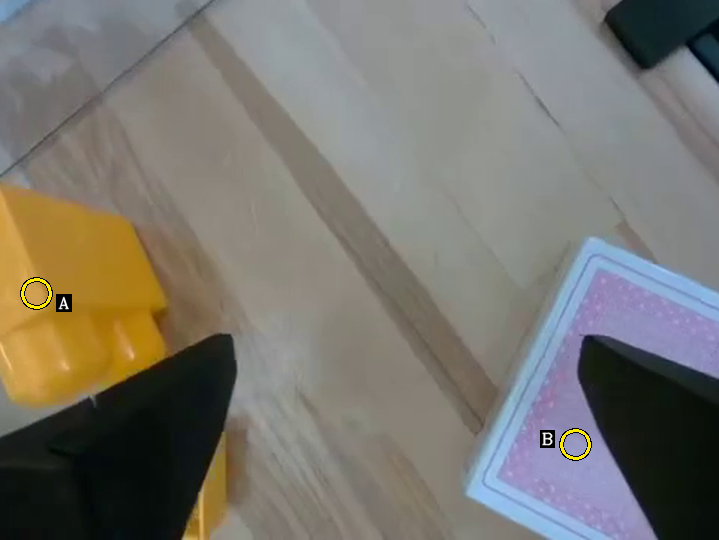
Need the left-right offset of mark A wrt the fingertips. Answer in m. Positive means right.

-0.097

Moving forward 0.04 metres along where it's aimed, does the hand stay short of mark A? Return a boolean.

False

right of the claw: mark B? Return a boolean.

True

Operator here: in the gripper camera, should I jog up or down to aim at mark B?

down

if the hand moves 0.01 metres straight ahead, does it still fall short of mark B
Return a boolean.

True

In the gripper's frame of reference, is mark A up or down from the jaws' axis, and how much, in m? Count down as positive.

-0.008

